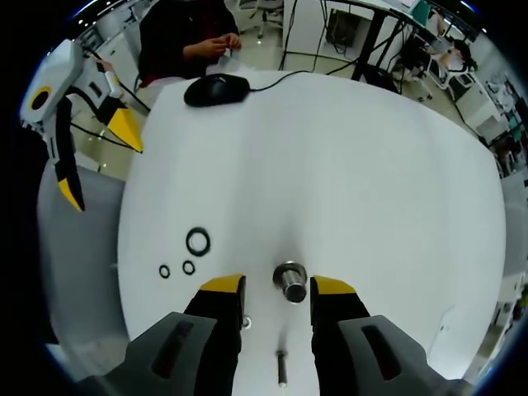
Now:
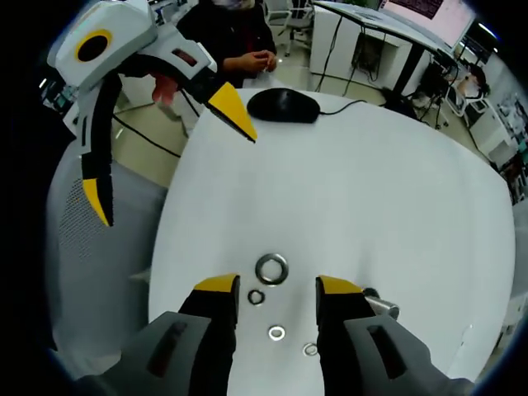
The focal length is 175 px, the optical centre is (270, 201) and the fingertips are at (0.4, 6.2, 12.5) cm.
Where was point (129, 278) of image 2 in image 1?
[109, 267]
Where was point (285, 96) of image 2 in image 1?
[217, 81]
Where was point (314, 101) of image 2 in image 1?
[245, 79]
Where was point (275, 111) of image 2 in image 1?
[207, 97]
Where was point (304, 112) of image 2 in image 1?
[234, 92]
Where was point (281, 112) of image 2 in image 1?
[212, 96]
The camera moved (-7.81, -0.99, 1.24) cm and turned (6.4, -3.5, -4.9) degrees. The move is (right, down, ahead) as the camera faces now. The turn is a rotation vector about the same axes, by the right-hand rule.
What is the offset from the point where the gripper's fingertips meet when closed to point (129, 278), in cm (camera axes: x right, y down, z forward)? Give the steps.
Same point in image 1: (109, 267)
Lens distortion: too large to triangulate
Depth by eye ≈ 16.6 cm
Right of the camera ≈ -19.7 cm
Down from the camera ≈ 10.7 cm
Offset = (right, down, depth) − fingertips = (-19.7, 10.7, 16.6) − (0.4, 6.2, 12.5) = (-20.1, 4.5, 4.1) cm
Between the fingers? no
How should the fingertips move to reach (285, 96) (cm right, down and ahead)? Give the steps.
Same point in image 1: (217, 81)
Lens distortion: too large to triangulate
Depth by eye ≈ 22.0 cm
Right of the camera ≈ 2.2 cm
Down from the camera ≈ -15.1 cm
Offset = (right, down, depth) − fingertips = (2.2, -15.1, 22.0) − (0.4, 6.2, 12.5) = (1.8, -21.3, 9.5) cm
Between the fingers? no
